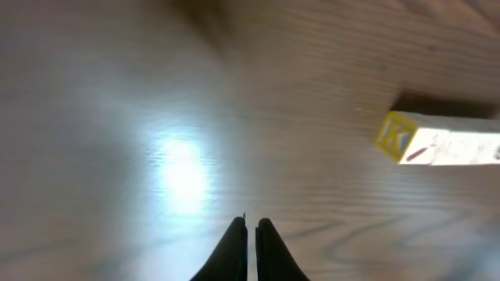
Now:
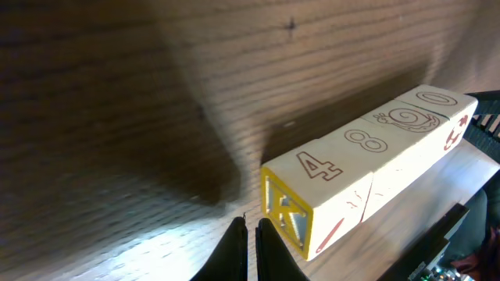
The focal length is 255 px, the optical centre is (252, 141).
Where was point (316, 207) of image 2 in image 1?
[420, 127]
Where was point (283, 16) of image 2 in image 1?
[431, 44]
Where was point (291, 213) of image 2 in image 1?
[400, 135]
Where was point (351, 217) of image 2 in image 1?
[430, 152]
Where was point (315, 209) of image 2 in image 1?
[419, 128]
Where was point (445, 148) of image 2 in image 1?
[497, 156]
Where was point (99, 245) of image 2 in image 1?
[322, 107]
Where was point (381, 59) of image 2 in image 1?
[469, 89]
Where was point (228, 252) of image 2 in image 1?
on the gripper
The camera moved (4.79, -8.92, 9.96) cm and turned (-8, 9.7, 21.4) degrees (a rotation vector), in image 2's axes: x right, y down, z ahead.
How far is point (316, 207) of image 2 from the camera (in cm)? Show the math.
In image 1: (420, 127)
Lens distortion: small
With the camera's turn undone = (420, 127) rotated by (8, -9.7, -21.4) degrees = (347, 44)
Parallax in y = 44 - 207 = -163 px
Pixels from centre = 44 - 141 = -97 px
Depth = (focal length × move down - pixels from centre × move ahead) / parallax = (255 × (-8.92) - (-97) × 9.96) / (-163) = (-2274.6 - (-966.12)) / (-163) = -1308.48 / (-163) = 8.0 cm
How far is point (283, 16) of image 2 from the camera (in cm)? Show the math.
In image 1: (431, 44)
Lens distortion: small
With the camera's turn undone = (431, 44) rotated by (8, -9.7, -21.4) degrees = (333, -40)
Parallax in y = -40 - 16 = -56 px
Pixels from centre = -40 - 141 = -181 px
Depth = (focal length × move down - pixels from centre × move ahead) / parallax = (255 × (-8.92) - (-181) × 9.96) / (-56) = (-2274.6 - (-1802.76)) / (-56) = -471.84 / (-56) = 8.4 cm
